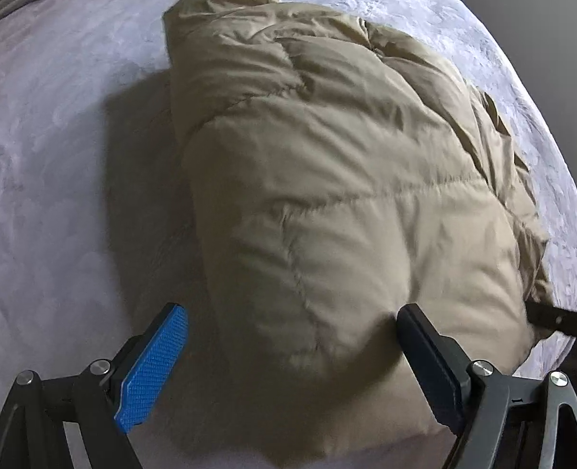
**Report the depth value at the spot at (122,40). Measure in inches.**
10.7 inches.

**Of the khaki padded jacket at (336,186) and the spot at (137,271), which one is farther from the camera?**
The spot at (137,271).

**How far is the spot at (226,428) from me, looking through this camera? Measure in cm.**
18.3 centimetres.

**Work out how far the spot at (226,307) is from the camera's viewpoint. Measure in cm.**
12.7 centimetres.

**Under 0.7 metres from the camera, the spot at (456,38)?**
Yes.

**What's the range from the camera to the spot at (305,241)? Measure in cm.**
11.5 centimetres.

